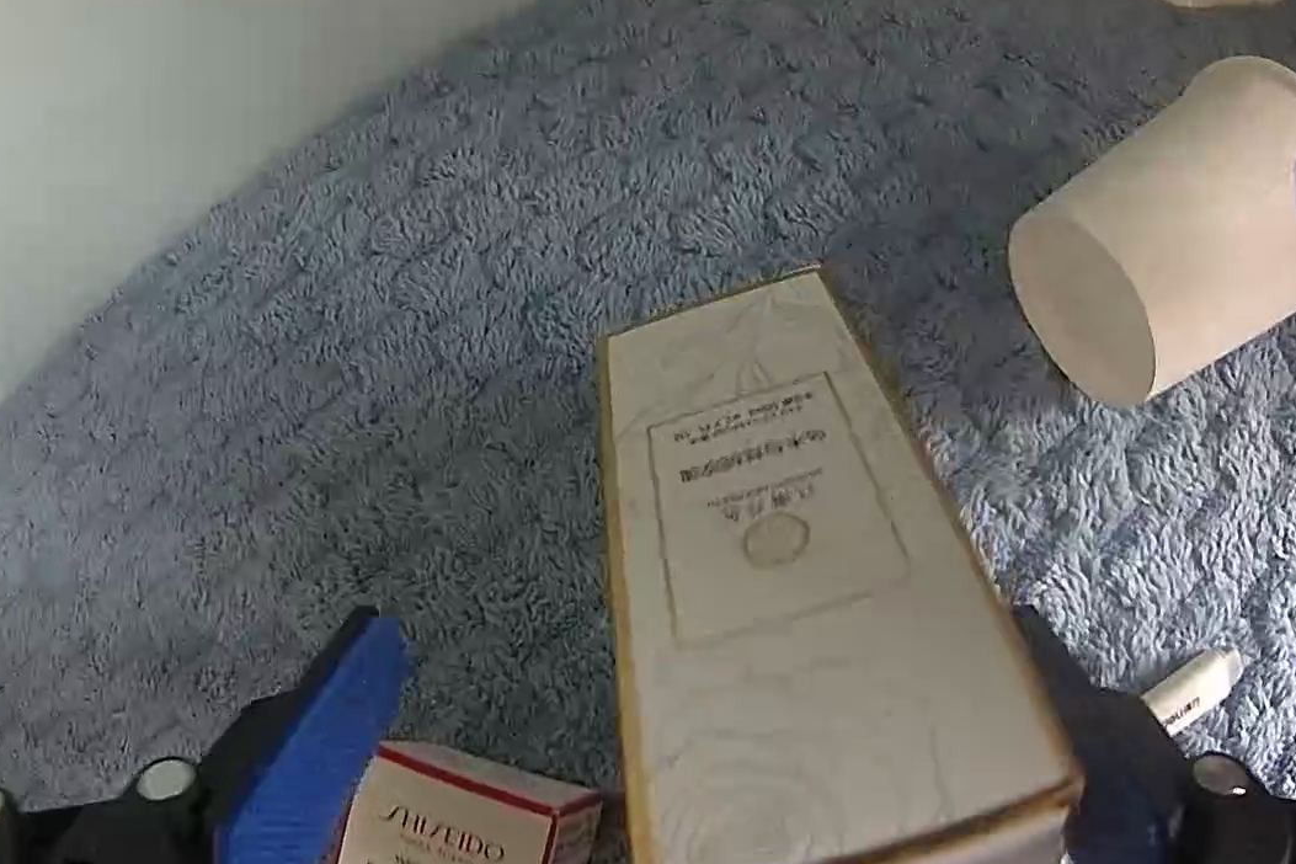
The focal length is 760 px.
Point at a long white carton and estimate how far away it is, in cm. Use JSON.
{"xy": [794, 627], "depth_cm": 8.9}
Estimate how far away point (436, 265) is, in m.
0.210
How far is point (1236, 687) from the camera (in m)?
0.144
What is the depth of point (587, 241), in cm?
20.9
